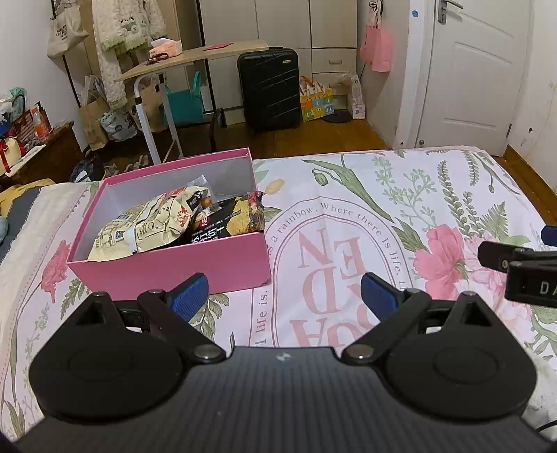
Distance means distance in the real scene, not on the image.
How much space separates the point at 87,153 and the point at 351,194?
1879mm

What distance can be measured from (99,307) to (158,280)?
266 mm

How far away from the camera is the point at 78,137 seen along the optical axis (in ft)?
4.471

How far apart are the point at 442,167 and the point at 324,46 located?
1.441 m

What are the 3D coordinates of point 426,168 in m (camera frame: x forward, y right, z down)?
(0.533, 0.338, -0.108)

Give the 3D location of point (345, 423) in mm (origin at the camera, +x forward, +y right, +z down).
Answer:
(37, 12, 40)

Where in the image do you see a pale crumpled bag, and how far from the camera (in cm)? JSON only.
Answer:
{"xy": [146, 223], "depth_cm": 28.1}

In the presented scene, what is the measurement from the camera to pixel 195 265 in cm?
30.7

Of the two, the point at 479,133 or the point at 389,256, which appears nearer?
the point at 389,256

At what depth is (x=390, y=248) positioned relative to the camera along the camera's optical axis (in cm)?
38.9

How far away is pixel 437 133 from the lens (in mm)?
1321

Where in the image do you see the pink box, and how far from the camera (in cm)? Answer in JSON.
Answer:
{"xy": [167, 268], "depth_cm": 30.2}

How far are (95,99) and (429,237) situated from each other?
1.958 m

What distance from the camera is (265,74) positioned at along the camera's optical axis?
1.394 m

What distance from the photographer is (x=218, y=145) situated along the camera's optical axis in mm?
1591

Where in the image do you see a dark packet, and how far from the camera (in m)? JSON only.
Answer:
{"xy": [222, 226], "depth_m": 0.309}

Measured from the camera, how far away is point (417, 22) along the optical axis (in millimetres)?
888

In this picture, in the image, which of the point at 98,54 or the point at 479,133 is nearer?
the point at 98,54

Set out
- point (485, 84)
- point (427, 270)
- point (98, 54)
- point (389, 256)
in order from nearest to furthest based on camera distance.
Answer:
point (427, 270) → point (389, 256) → point (98, 54) → point (485, 84)

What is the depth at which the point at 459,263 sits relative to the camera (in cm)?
33.9
